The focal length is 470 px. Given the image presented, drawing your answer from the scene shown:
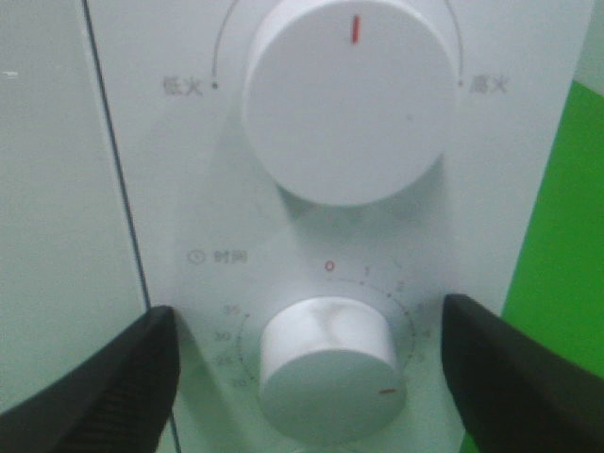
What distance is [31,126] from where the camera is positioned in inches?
3.76

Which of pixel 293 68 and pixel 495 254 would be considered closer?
pixel 293 68

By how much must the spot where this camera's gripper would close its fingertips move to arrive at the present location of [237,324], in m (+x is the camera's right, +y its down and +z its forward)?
(-0.017, -0.001, 0.004)

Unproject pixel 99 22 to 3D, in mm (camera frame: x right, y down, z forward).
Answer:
(-37, -34, 86)

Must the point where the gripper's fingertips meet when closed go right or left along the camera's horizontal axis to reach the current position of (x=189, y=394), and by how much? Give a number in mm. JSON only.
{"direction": "left", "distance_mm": 33}

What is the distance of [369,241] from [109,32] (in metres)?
0.070

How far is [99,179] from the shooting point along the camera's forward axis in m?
0.102

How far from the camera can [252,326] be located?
0.410 ft

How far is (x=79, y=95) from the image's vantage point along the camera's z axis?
0.304 ft

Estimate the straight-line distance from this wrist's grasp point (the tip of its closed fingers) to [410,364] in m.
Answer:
0.036

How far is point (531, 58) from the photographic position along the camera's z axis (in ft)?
0.306

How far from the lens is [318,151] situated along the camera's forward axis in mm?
83

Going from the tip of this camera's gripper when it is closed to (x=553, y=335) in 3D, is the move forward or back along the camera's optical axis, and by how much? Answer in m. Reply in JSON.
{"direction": "forward", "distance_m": 0.156}

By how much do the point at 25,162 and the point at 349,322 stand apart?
80 millimetres

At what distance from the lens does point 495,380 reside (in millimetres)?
92

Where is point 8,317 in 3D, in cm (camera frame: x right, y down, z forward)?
(-7.4, 2.7, 12.0)

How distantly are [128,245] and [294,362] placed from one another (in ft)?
0.155

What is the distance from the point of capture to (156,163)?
0.100 meters

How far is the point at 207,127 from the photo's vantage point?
97mm

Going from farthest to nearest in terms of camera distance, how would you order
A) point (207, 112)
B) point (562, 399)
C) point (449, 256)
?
point (449, 256) > point (207, 112) > point (562, 399)

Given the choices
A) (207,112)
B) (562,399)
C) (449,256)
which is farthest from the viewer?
(449,256)

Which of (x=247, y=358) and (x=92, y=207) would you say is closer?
(x=92, y=207)

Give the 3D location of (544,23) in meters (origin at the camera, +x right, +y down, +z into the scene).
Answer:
(0.046, -0.035, 0.090)

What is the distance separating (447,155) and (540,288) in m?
0.250

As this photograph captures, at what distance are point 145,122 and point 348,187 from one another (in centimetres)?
4.3

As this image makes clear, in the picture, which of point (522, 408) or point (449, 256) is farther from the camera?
point (449, 256)

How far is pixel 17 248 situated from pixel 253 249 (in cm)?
5.4
